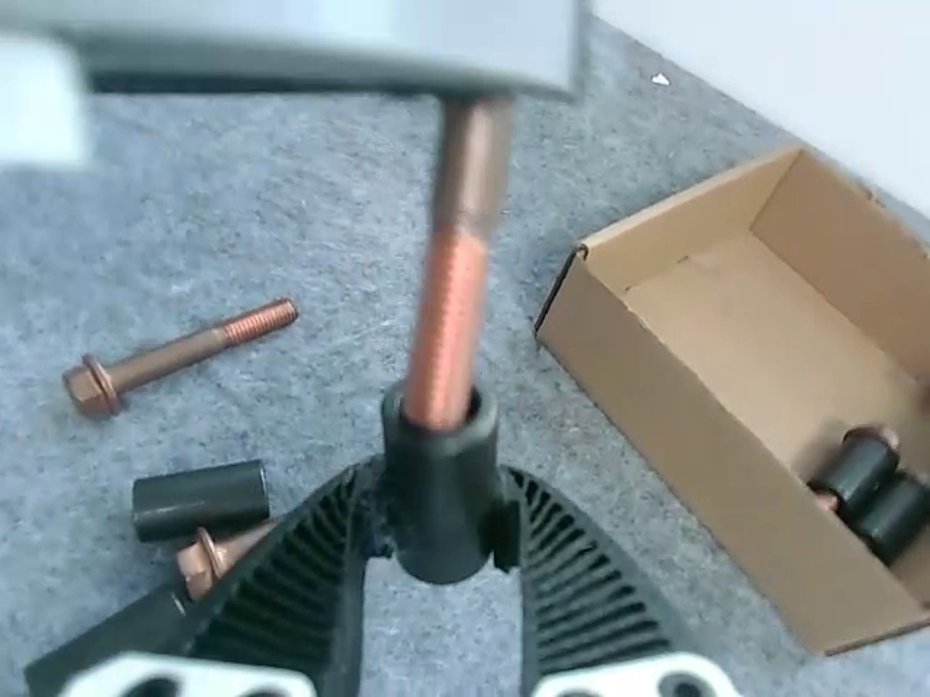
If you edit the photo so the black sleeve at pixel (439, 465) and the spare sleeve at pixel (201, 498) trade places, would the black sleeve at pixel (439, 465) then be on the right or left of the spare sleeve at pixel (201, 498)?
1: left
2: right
1

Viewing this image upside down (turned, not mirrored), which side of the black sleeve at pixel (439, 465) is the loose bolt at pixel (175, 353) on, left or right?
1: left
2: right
2

